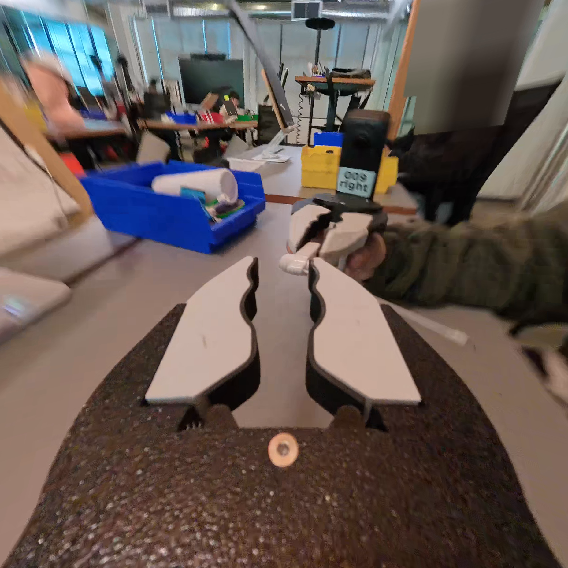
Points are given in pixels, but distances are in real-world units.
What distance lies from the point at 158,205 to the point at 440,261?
43.5 cm

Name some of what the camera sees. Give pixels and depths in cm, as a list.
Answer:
- table [150,289]: 35.4 cm
- nozzle [293,263]: 15.3 cm
- blue bin [169,209]: 40.5 cm

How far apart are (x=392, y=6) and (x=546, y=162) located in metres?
4.05

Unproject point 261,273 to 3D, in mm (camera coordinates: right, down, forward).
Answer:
(-36, -17, 396)

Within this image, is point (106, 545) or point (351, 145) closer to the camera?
point (106, 545)

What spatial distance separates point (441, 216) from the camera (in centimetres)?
104.8

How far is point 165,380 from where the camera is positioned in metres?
0.07

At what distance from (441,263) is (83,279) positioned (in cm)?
51.2

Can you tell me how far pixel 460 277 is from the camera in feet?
1.07

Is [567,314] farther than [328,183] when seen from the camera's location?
No

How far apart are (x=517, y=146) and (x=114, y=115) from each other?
217.74 inches

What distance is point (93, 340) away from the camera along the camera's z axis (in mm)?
275

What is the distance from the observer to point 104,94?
3.71 m

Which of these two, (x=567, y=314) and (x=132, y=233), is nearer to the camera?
(x=567, y=314)

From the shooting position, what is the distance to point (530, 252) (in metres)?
0.31

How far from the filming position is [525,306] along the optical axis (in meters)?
0.33

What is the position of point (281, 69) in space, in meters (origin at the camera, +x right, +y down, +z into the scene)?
(-0.020, -1.676, 1.898)

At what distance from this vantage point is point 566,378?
270 millimetres
